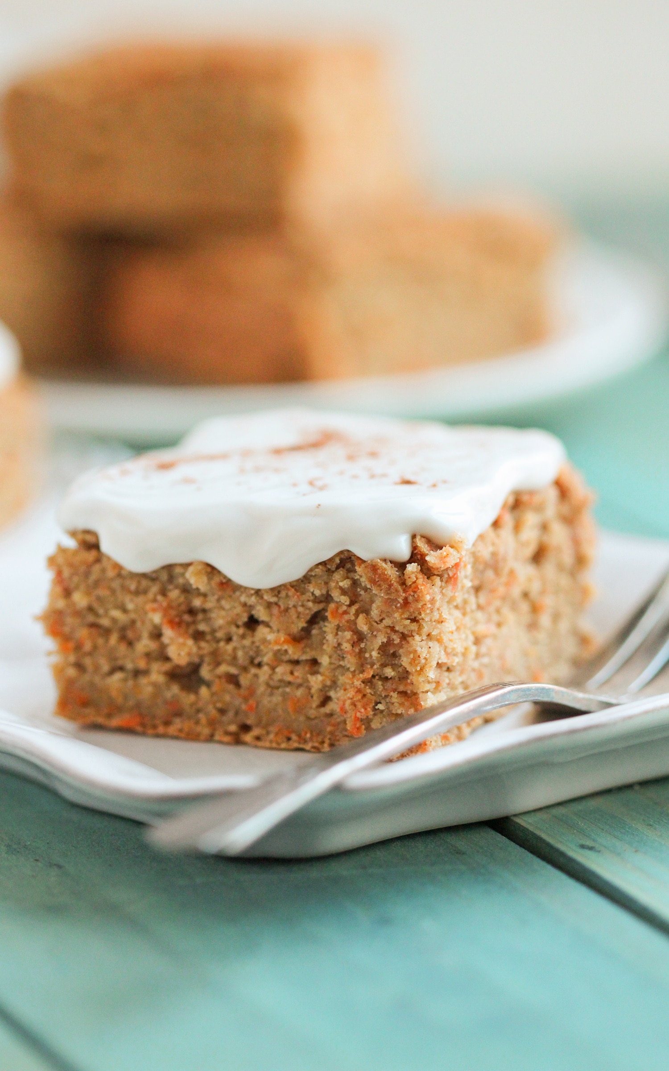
What's the span of the square cake slice @ column 318, row 577 along its longest direction in mm? -> 74
If I'm looking through this camera, how far away is the square cake slice @ column 318, row 577 in mm? -> 246
Can you estimate how far the square cake slice @ column 318, row 577 is from the white frosting on cake @ column 303, row 491 in mm? -> 12
